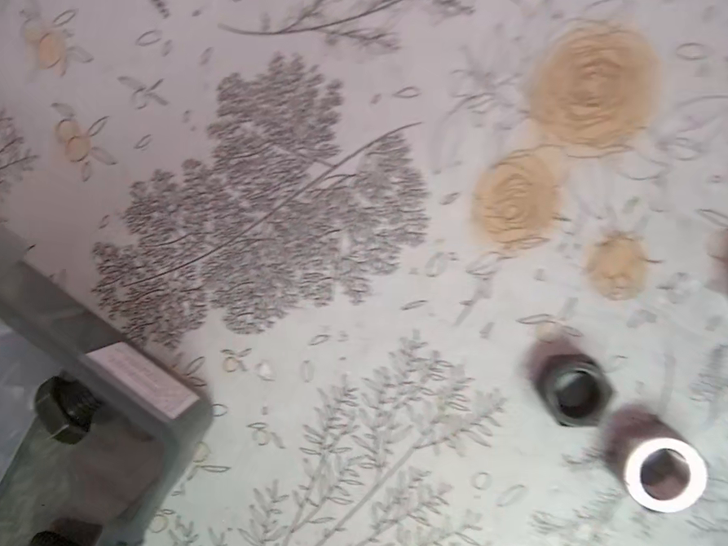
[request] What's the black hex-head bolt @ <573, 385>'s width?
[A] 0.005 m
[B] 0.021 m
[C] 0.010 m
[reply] B
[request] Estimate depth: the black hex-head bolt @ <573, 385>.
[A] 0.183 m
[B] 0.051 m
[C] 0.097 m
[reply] A
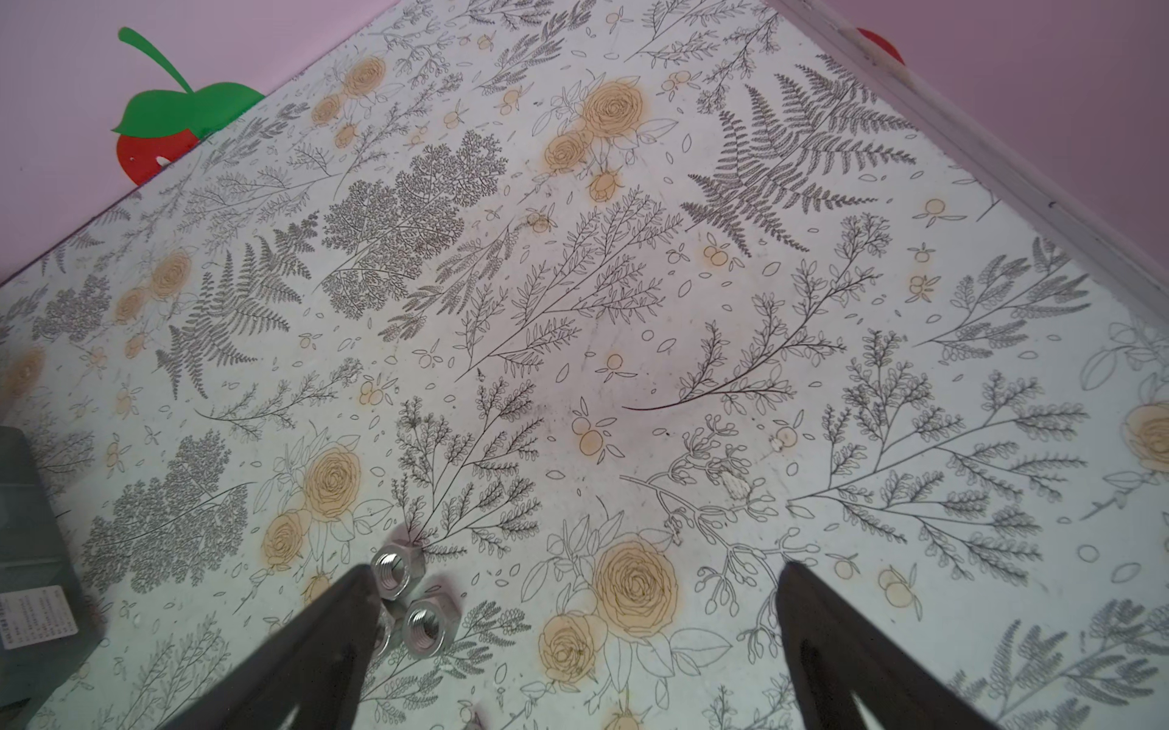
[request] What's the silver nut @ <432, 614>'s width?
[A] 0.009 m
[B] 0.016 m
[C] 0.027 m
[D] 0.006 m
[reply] C
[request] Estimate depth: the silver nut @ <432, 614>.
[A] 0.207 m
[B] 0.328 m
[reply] A
